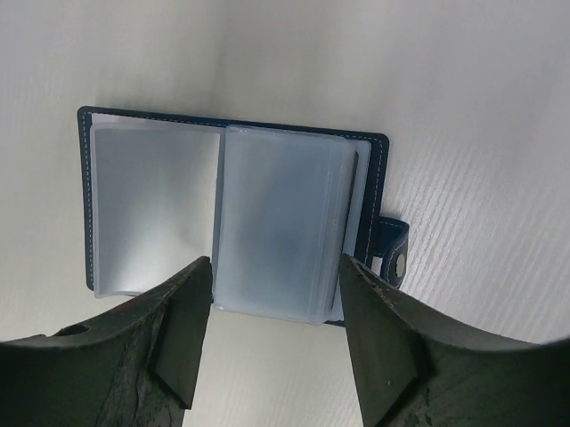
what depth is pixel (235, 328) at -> 206 millimeters
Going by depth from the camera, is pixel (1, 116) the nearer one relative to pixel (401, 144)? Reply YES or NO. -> NO
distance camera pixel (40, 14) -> 189 millimeters
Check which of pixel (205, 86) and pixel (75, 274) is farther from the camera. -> Pixel (75, 274)
